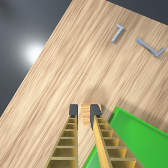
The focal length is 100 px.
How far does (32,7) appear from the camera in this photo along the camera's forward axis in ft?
3.354

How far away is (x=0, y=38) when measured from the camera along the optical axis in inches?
39.43

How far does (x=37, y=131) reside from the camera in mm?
244

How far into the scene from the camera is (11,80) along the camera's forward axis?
95.1 centimetres

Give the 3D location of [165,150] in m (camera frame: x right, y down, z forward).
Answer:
(0.166, 0.137, 0.229)

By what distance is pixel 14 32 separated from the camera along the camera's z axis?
3.289 ft

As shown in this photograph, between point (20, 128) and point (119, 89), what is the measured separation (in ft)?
0.878

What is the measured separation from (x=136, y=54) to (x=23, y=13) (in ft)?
4.231

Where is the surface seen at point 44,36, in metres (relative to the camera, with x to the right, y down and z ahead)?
(-0.406, -0.480, 0.983)

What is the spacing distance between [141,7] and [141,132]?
1.151m

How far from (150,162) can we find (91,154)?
4.80 inches

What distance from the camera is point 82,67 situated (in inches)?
10.08

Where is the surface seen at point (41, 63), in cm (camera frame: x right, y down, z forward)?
(-11.6, -5.4, 26.1)

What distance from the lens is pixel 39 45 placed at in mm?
976

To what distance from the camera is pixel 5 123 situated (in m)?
0.248

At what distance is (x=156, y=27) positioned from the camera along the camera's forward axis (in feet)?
0.850
